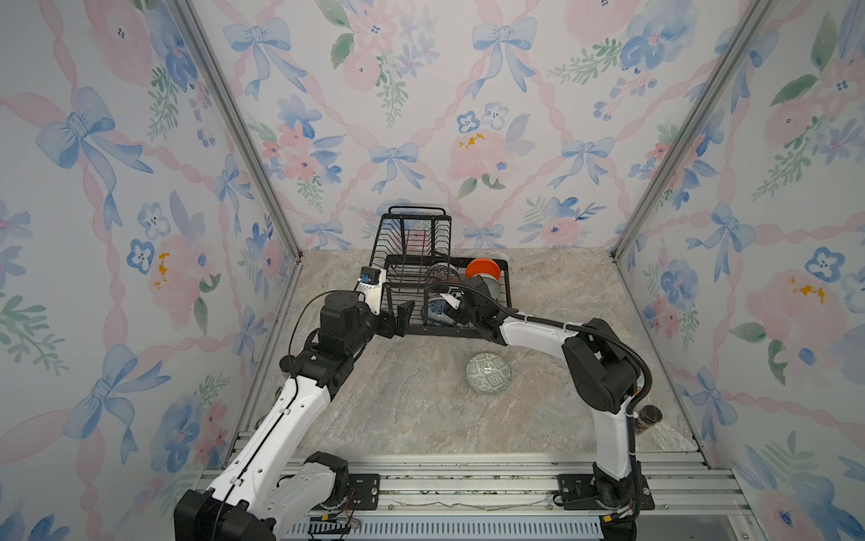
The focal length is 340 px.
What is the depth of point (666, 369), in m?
0.999
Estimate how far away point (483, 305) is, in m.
0.765
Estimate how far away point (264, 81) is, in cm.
82.8
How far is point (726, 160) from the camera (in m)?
0.810
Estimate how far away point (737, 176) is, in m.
0.784
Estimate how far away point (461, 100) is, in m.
0.872
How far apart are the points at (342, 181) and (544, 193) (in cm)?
63.7
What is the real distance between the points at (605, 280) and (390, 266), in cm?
74.4
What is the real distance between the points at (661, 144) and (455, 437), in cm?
98.2
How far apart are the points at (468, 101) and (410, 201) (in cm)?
34.9
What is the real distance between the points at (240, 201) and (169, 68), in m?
0.320
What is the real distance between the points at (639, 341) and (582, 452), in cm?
39.9
